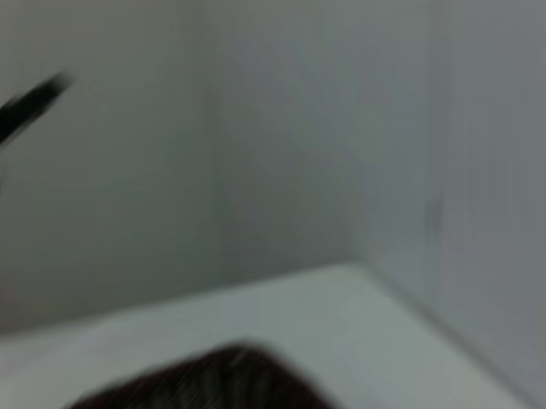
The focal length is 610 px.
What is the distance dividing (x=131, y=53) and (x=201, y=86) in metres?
0.144

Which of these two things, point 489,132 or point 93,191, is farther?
point 93,191

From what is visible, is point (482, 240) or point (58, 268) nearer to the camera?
point (482, 240)

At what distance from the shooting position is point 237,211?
1243mm

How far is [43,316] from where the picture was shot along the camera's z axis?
131.3cm

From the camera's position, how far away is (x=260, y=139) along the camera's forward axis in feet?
3.480

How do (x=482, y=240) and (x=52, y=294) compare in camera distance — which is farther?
(x=52, y=294)

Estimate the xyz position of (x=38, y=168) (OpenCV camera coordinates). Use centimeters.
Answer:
(-43.4, -6.7, 117.1)

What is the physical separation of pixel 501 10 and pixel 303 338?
0.401 metres

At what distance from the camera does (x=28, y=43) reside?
1.072 meters

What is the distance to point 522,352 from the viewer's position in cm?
59.9

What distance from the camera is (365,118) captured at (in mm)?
761

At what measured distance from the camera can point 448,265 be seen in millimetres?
679

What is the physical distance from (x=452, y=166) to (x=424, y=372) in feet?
0.721

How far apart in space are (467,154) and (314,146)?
0.318 metres

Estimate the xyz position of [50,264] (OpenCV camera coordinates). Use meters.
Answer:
(-0.450, 0.121, 1.266)

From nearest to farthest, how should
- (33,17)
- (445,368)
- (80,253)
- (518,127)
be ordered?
(518,127) → (445,368) → (33,17) → (80,253)

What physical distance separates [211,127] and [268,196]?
0.798ft

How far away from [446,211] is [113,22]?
2.354 ft

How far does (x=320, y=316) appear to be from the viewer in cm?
74.4

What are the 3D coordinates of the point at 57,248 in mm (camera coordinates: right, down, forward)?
(-432, 90, 1255)

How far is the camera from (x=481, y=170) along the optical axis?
0.593 meters

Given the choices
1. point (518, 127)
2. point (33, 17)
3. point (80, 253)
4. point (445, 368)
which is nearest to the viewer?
point (518, 127)
